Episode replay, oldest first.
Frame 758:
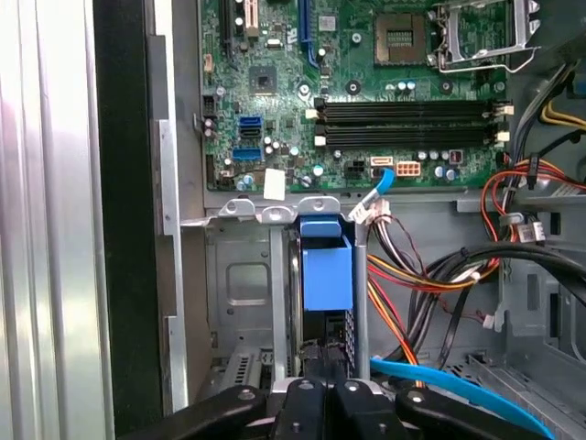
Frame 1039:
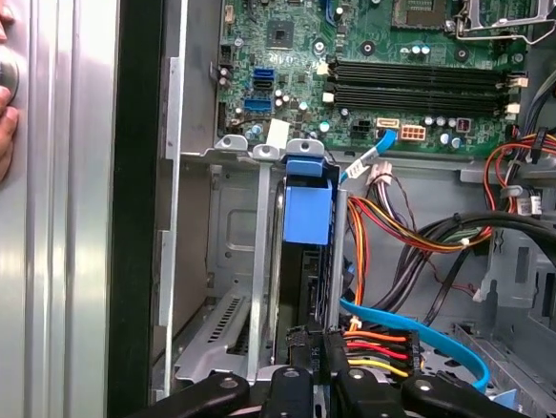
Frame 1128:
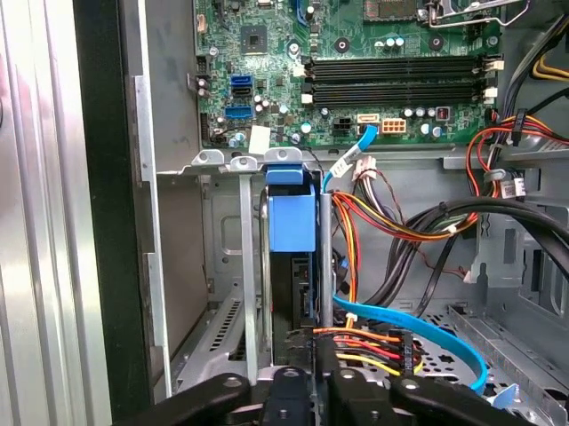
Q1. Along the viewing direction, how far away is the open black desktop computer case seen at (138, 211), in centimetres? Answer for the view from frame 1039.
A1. 16.7 cm.

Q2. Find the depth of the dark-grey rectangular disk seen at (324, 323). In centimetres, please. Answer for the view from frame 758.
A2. 16.0 cm.

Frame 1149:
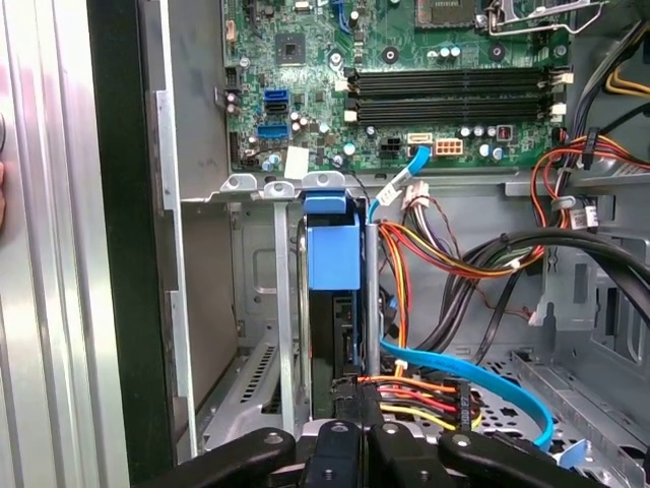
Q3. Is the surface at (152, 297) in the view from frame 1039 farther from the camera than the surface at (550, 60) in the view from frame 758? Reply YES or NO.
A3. NO.

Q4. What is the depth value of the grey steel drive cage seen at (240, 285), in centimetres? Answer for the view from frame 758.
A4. 31.1 cm.

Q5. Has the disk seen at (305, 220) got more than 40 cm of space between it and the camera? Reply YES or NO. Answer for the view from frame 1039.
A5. NO.

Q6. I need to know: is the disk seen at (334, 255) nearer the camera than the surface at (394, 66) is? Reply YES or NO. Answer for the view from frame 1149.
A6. YES.

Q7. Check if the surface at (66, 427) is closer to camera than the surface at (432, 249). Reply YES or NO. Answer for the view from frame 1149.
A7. NO.

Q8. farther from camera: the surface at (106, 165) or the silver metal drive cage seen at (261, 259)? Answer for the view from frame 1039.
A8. The surface at (106, 165).

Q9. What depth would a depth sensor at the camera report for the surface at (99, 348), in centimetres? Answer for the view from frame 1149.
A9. 34.4 cm.

